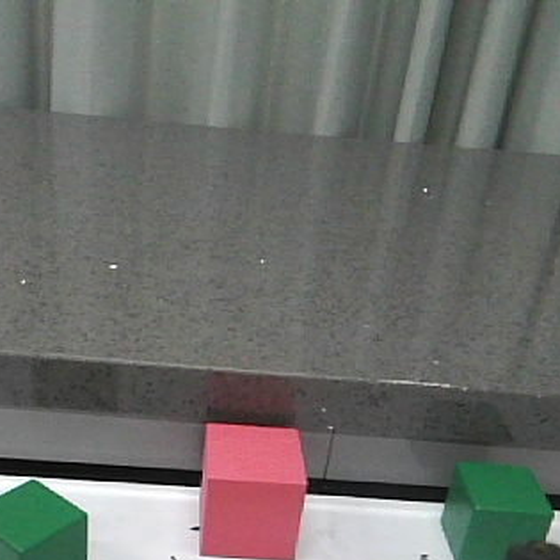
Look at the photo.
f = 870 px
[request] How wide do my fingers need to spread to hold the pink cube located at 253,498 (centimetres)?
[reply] 5.9 centimetres or so.
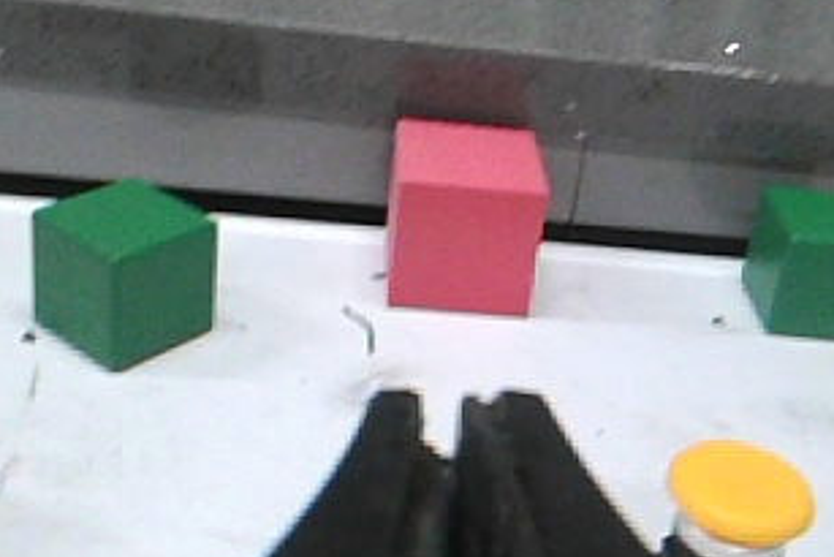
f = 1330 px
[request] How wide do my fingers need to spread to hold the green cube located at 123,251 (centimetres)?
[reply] 6.3 centimetres or so.
